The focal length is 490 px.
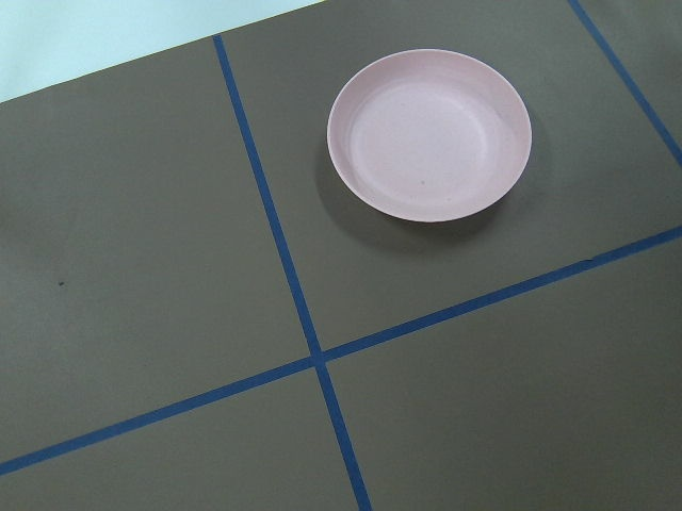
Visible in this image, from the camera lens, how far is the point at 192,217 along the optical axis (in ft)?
1.671

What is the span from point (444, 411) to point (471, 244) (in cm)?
16.0

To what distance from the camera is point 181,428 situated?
440 mm

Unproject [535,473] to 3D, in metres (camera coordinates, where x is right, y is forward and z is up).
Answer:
(0.162, 0.410, -0.179)

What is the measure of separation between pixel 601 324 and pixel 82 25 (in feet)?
2.263

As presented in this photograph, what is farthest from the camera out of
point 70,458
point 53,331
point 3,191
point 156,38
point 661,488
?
point 156,38

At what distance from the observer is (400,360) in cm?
44.8

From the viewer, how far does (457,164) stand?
50.7 cm

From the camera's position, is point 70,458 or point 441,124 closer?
point 70,458

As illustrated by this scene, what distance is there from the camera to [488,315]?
457 millimetres

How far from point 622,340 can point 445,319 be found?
15.7cm

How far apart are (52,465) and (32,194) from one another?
281 mm

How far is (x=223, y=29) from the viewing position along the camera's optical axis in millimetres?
607

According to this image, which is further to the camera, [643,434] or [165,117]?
[165,117]

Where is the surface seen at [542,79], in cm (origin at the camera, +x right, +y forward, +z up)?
(22.0, 53.9, 19.5)

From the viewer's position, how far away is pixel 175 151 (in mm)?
537

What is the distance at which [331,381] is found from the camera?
0.446 meters

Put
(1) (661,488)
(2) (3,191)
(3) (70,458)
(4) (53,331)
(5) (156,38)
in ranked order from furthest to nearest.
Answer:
(5) (156,38) → (2) (3,191) → (4) (53,331) → (3) (70,458) → (1) (661,488)

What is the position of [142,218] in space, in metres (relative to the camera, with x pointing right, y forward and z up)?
(-0.206, 0.512, 0.040)

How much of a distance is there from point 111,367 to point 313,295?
201mm

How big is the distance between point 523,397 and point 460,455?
0.244 ft

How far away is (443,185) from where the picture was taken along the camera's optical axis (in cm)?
50.0
